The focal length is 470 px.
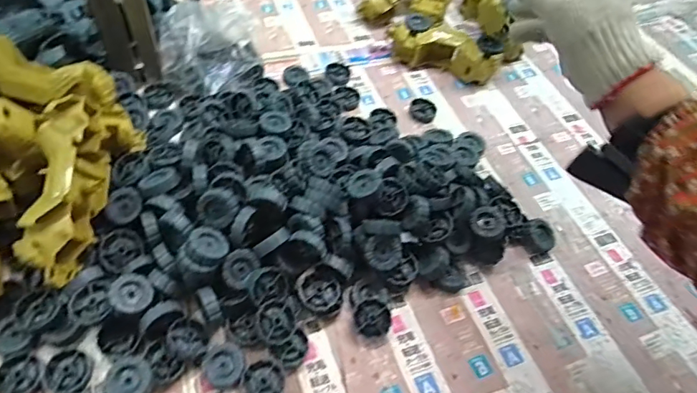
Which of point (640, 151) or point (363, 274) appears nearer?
point (640, 151)

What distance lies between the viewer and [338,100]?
64.6 cm

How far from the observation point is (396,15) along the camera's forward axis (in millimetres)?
794

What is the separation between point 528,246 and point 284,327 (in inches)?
11.68

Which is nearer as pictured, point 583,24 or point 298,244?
point 583,24

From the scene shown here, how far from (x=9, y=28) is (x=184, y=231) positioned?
13.23 inches

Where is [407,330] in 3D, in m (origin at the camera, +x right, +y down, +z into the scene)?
(0.059, 0.135, 0.484)

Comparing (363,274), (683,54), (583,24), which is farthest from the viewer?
(683,54)

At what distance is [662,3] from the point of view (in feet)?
2.63

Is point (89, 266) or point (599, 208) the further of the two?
point (599, 208)

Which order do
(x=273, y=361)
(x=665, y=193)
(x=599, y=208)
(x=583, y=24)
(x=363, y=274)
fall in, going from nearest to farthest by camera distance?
(x=665, y=193) → (x=583, y=24) → (x=273, y=361) → (x=363, y=274) → (x=599, y=208)

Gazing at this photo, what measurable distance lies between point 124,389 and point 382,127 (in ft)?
1.39

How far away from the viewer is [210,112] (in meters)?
0.56

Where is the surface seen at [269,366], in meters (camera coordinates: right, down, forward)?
(-0.073, 0.156, 0.433)

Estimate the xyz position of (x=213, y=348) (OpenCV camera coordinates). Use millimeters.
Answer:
(-125, 140, 434)

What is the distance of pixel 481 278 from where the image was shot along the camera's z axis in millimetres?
531

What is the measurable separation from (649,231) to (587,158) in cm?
7.8

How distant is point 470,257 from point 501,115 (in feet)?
0.80

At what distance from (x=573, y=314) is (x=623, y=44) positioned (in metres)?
0.28

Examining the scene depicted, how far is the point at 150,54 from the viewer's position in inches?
23.27

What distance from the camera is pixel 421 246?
51.1 cm

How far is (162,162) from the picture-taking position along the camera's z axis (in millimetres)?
490

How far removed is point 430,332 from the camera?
48.7 cm
